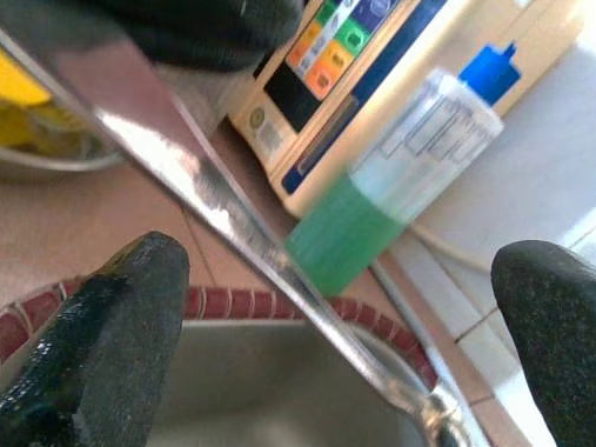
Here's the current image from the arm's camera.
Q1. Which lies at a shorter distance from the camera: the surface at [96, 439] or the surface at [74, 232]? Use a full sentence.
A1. Between the surface at [96, 439] and the surface at [74, 232], the lens is nearest to the surface at [96, 439].

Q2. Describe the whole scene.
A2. A long metal utensil stretches diagonally across a tilted view, above a container with a red-patterned rim. Behind it are a green and white bottle with a blue cap and a beige device with colourful panels. A bowl with something yellow in it is at the left, and pale tiles are at the right.

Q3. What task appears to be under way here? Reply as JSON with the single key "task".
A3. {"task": "moving a long metal utensil over a container with a red-patterned rim"}

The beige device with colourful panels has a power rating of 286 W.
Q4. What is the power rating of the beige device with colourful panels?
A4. 286 W

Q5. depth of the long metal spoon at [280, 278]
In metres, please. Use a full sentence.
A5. From where the picture was taken, the long metal spoon at [280, 278] is about 0.093 m away.

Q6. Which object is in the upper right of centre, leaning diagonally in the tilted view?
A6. A bottle with a blue cap

